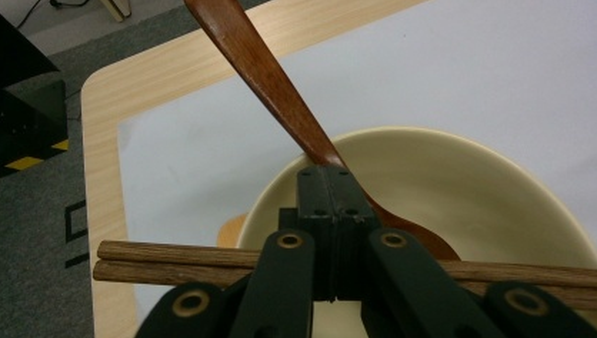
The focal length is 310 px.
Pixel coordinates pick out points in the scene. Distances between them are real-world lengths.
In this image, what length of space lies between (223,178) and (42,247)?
1.059 m

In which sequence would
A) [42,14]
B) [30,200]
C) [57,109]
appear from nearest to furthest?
[30,200]
[57,109]
[42,14]

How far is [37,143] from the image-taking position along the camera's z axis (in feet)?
3.526

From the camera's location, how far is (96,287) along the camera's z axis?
208 mm

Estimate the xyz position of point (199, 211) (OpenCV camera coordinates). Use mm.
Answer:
(-64, 28, 198)

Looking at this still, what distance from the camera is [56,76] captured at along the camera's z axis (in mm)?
1268

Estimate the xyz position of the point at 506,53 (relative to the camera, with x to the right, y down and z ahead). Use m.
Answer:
(0.145, -0.081, 0.215)

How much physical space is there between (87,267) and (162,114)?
0.885 m

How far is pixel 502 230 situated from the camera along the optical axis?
0.413ft

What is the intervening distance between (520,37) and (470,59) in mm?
40

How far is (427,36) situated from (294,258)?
0.226 m

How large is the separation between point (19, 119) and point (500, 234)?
144.4 centimetres

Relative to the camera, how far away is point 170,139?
22.5 centimetres

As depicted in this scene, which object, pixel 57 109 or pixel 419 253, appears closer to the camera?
pixel 419 253

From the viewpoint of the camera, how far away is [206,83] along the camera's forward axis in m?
0.269

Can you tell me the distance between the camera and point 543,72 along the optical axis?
0.204 metres

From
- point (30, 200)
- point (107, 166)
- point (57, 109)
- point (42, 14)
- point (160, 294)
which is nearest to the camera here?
point (160, 294)

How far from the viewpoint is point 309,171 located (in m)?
0.113

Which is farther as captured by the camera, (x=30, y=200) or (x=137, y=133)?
(x=30, y=200)

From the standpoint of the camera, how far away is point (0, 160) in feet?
3.465

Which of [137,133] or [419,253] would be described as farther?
[137,133]

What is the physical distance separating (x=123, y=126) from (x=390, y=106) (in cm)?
20.0

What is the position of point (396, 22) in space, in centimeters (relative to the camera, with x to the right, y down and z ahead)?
(7.6, -11.5, 24.2)
